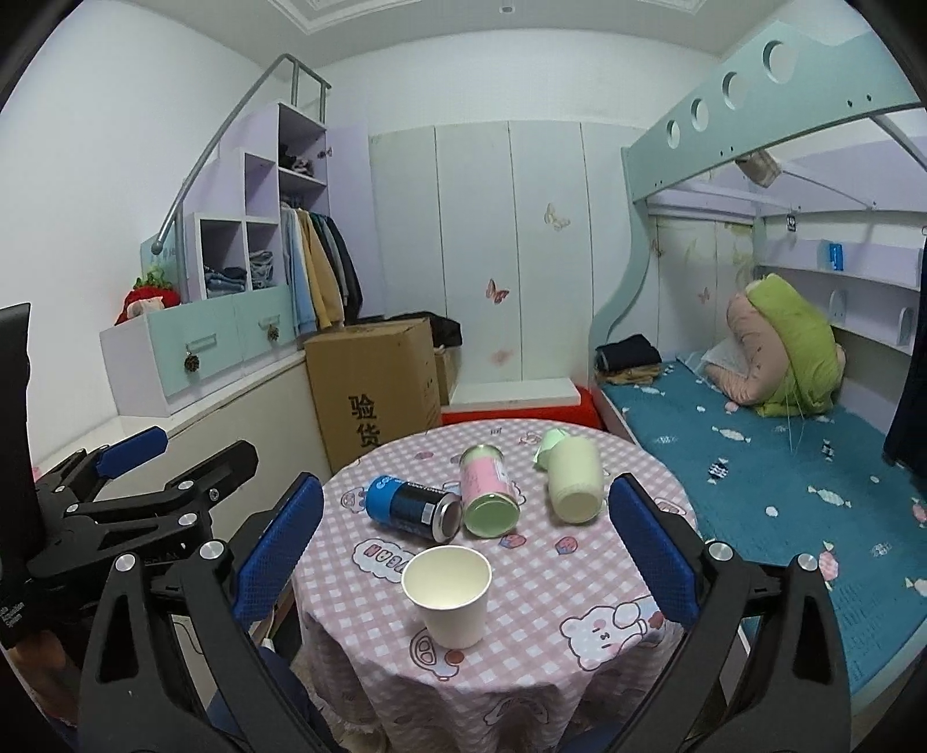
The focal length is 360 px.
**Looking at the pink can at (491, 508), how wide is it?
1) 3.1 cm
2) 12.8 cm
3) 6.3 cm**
3) 6.3 cm

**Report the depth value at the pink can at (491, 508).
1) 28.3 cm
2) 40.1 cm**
2) 40.1 cm

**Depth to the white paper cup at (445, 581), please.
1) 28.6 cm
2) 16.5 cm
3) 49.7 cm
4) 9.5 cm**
1) 28.6 cm

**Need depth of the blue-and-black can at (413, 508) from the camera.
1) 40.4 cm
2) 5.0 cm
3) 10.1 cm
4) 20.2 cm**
1) 40.4 cm

